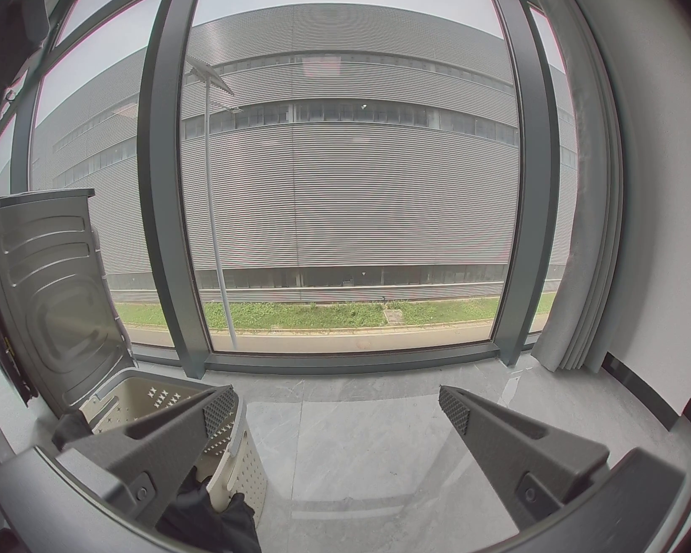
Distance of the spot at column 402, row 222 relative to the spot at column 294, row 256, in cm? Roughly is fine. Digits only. 43
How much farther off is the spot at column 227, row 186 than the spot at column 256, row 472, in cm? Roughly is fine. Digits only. 34
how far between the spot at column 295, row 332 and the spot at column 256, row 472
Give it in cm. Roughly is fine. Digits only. 59
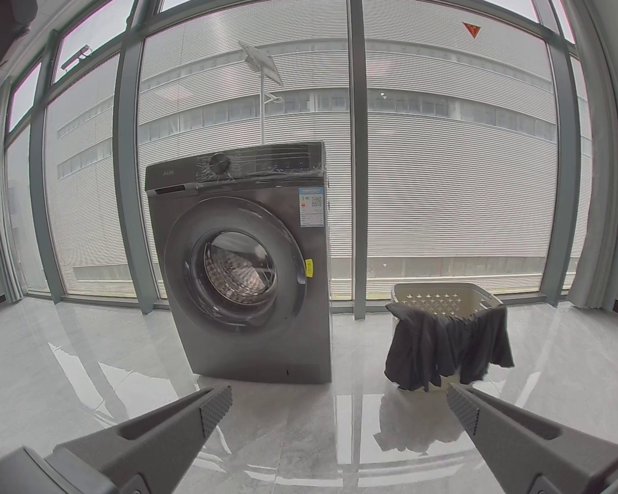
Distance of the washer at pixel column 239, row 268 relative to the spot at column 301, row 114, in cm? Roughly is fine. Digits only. 92
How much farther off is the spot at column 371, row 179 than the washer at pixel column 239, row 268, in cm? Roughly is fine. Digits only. 44
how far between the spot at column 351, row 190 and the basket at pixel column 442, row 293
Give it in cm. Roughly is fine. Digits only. 70
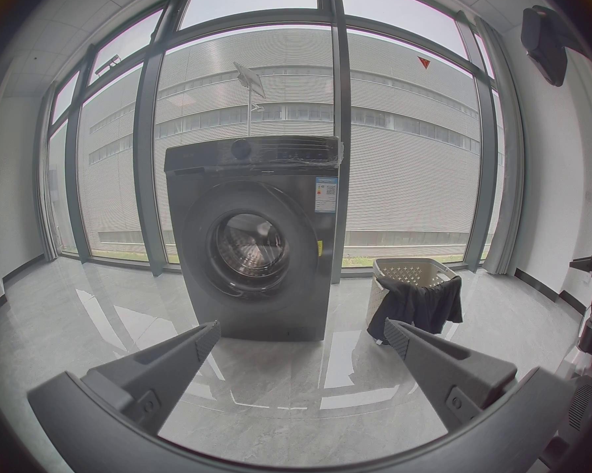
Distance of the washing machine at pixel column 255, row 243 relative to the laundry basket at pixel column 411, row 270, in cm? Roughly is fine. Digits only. 79
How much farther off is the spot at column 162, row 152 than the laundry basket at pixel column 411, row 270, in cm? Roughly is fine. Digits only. 26
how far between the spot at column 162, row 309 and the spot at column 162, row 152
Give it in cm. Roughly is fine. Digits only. 115
